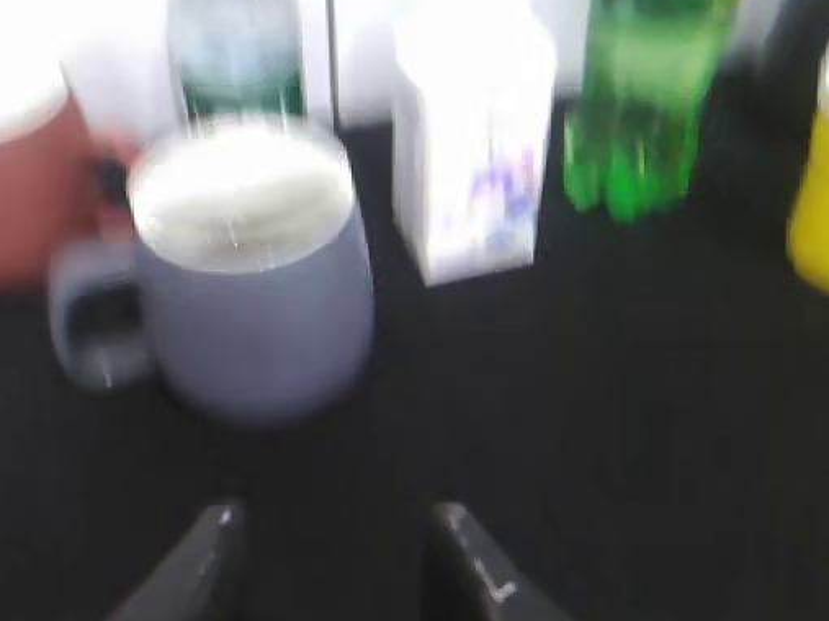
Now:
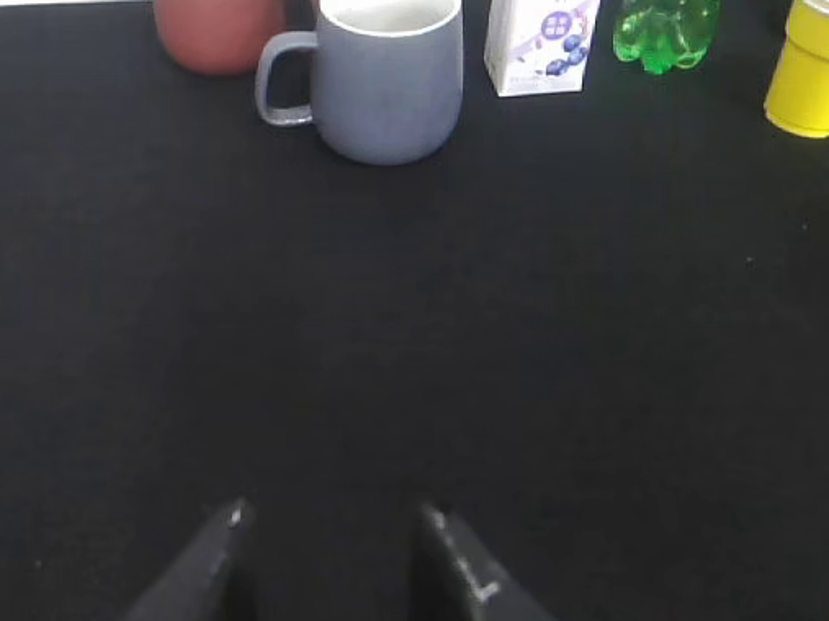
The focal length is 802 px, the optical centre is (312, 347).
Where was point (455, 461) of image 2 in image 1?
out of view
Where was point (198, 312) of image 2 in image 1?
out of view
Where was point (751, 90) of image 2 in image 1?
[759, 235]
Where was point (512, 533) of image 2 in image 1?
out of view
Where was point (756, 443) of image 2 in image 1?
out of view
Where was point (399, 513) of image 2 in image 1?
out of view
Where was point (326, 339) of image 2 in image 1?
out of view
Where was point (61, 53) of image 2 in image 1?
out of view
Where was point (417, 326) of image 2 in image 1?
out of view
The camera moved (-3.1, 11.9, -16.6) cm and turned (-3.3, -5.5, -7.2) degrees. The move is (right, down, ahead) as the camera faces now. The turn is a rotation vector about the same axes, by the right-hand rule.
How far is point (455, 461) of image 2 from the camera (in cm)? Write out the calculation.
Same point in image 1: out of view, so can't triangulate
Depth ≈ 33.0 cm
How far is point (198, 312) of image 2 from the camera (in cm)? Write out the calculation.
Same point in image 1: out of view, so can't triangulate
Depth ≈ 39.2 cm
